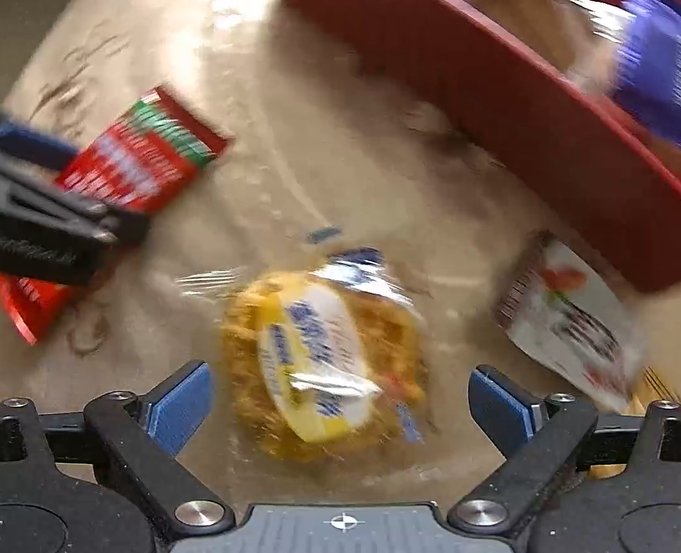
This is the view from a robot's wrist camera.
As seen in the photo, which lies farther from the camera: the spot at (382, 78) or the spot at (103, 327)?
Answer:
the spot at (382, 78)
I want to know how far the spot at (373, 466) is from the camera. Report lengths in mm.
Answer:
about 184 mm
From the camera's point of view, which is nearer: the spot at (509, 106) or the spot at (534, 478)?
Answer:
the spot at (534, 478)
